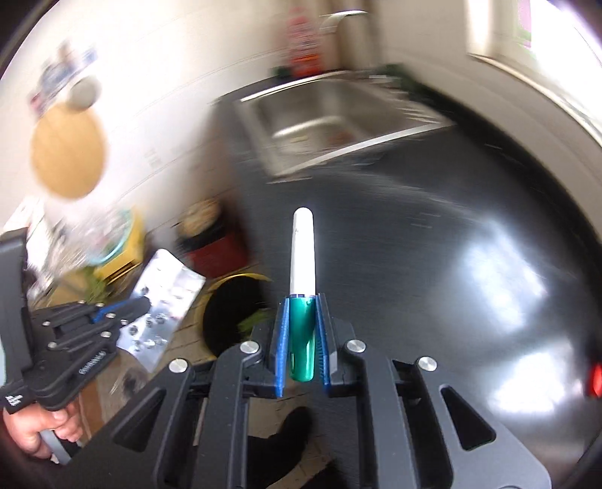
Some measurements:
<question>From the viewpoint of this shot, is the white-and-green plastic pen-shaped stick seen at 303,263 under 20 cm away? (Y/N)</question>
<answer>Y</answer>
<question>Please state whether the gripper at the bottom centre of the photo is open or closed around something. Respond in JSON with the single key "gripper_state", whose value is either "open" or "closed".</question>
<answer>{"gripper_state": "closed"}</answer>
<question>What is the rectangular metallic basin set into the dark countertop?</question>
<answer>A stainless steel sink</answer>
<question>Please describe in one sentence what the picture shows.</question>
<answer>The picture shows a kitchen viewed from above a gripper, with a dark, glossy countertop, a sink, white tiled walls, and part of a person's hand holding another gripper at the left.</answer>
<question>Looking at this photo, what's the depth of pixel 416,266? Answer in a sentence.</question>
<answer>That's 24.0 cm.</answer>
